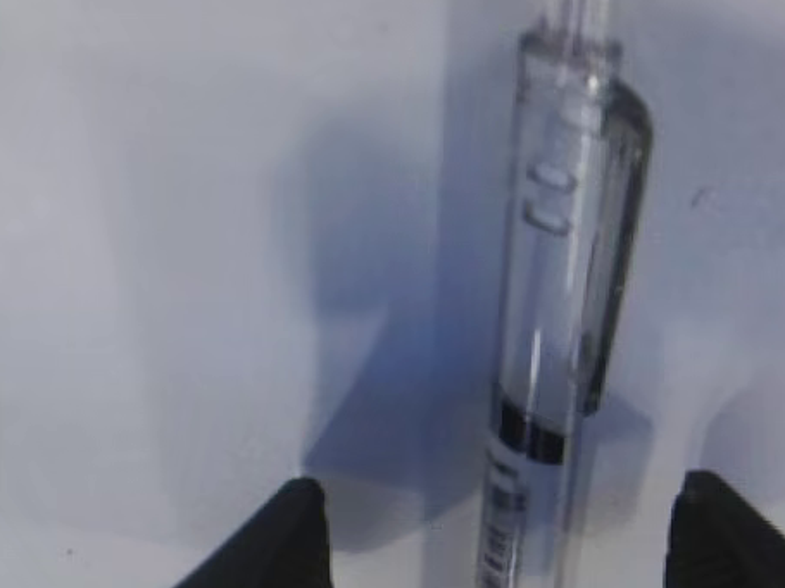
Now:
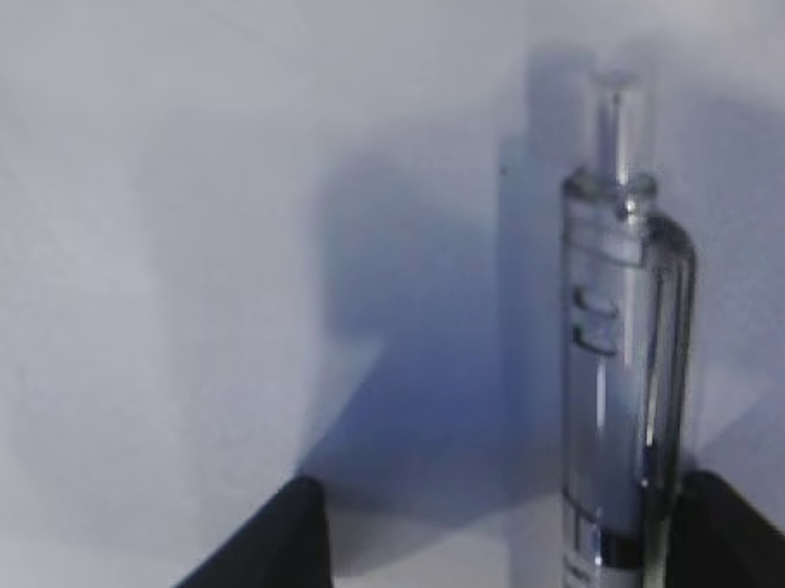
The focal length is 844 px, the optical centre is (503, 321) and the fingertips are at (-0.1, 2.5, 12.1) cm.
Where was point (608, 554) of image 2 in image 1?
[534, 448]
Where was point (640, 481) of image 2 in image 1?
[574, 372]
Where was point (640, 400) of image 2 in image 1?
[583, 286]
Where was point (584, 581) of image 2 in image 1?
[510, 478]
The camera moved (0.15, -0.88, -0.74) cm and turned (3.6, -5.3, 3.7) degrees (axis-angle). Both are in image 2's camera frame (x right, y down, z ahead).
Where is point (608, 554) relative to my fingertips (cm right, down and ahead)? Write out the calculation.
Same point in image 1: (534, 448)
Lens distortion: small
With the camera's turn undone = (534, 448) rotated by (-3.6, 5.3, -3.7) degrees = (624, 499)
Disparity in y = 499 − 554 = -55 px
Pixels from centre = 499 − 321 = 178 px
Depth = (focal length × move down − pixels from centre × move ahead) ÷ disparity = (844 × (-0.88) − 178 × (-0.74)) ÷ (-55) = (-742.72 − (-131.72)) ÷ (-55) = -611 ÷ (-55) = 11.1 cm
Right of the camera = (x − centre x) × depth ÷ focal length = (608 − 503) × 11.1 ÷ 844 = 1.4 cm
Down from the camera = (y − centre y) × depth ÷ focal length = (554 − 321) × 11.1 ÷ 844 = 3.1 cm
Offset = (right, down, depth) − fingertips = (1.4, 3.1, 11.1) − (-0.1, 2.5, 12.1) = (1.5, 0.6, -1.0) cm
Is that point where the fingertips would close? yes
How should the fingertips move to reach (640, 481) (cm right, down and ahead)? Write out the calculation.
Same point in image 1: (574, 372)
Lens distortion: small
With the camera's turn undone = (574, 372) rotated by (-3.6, 5.3, -3.7) degrees = (659, 419)
Disparity in y = 419 − 481 = -62 px
Pixels from centre = 419 − 321 = 98 px
Depth = (focal length × move down − pixels from centre × move ahead) ÷ disparity = (844 × (-0.88) − 98 × (-0.74)) ÷ (-62) = (-742.72 − (-72.52)) ÷ (-62) = -670.2 ÷ (-62) = 10.8 cm
Right of the camera = (x − centre x) × depth ÷ focal length = (640 − 503) × 10.8 ÷ 844 = 1.8 cm
Down from the camera = (y − centre y) × depth ÷ focal length = (481 − 321) × 10.8 ÷ 844 = 2.0 cm
Offset = (right, down, depth) − fingertips = (1.8, 2.0, 10.8) − (-0.1, 2.5, 12.1) = (1.9, -0.5, -1.3) cm
Is that point where the fingertips would close? maybe
